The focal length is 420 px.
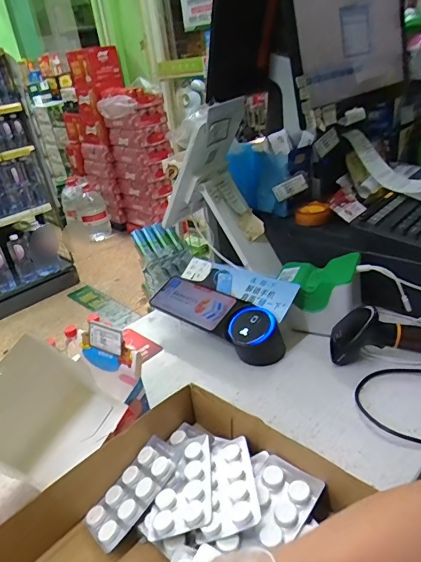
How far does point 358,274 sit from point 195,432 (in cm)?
35.2

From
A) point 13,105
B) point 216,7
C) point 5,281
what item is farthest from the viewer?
point 5,281

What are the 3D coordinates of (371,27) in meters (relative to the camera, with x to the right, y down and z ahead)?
(0.343, -0.538, 0.896)

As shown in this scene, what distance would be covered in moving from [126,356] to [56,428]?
11.6 centimetres

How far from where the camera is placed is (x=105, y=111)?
106.65 inches

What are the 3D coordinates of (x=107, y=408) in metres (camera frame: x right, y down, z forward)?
(-0.126, 0.156, 0.516)

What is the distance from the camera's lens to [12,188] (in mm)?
2268

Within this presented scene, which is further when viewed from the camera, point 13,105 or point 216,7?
point 13,105

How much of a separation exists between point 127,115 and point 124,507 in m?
2.488

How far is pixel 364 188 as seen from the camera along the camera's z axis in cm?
79.8

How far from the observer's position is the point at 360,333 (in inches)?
23.76

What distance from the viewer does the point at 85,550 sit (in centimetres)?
41.5

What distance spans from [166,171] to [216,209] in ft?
0.915

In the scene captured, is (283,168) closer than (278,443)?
No

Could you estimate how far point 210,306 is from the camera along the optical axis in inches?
26.53

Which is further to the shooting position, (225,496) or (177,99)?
(177,99)

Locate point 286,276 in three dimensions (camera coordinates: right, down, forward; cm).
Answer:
(12.6, -0.8, 69.6)

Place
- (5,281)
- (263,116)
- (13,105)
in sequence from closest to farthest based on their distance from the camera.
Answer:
(263,116) → (13,105) → (5,281)

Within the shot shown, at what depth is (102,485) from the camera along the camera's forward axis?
448 millimetres

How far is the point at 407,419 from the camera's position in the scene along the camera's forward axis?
1.670 feet

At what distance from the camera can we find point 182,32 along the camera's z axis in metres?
2.412

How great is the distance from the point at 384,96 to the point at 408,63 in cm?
7.0

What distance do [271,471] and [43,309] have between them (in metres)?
2.221
